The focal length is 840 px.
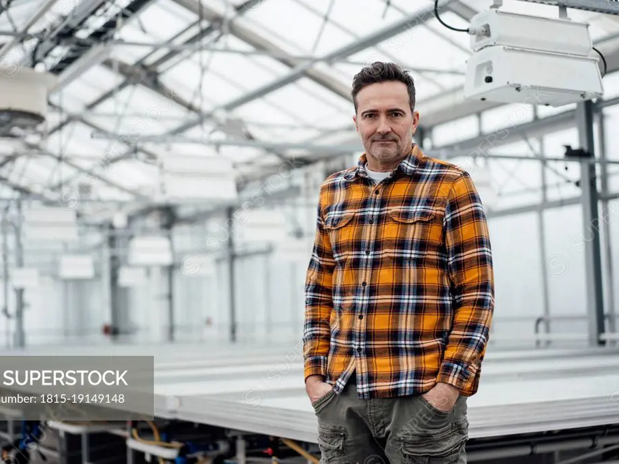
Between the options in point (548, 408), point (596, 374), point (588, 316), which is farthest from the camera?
point (588, 316)

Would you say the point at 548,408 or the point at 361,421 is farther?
the point at 548,408

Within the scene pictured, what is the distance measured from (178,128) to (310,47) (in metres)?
3.92

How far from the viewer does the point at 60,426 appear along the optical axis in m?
5.29

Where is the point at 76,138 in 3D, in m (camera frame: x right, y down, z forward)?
(-4.60, -1.85, 16.53)

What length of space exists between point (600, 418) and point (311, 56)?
7432 millimetres

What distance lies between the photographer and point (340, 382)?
184cm

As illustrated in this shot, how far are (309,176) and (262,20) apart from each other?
4858mm

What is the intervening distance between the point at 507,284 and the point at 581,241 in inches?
57.9

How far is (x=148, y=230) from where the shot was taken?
19.8 metres

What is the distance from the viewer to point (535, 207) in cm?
1079

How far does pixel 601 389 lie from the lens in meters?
3.73

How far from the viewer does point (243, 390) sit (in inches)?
157

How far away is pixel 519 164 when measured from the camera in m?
11.2

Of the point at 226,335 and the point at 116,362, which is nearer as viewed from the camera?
the point at 116,362

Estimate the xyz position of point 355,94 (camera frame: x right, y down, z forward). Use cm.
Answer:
(11, -31, 192)

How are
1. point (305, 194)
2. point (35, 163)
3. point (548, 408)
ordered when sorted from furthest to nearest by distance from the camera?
1. point (35, 163)
2. point (305, 194)
3. point (548, 408)

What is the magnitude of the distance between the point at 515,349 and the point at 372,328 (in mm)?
6087

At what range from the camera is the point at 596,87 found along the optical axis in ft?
12.3

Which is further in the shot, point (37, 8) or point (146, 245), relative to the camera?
point (146, 245)

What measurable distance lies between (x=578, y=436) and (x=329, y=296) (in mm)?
2186

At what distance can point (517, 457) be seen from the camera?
4.15 meters

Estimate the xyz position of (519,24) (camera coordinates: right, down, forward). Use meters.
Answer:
(0.90, -0.89, 3.61)
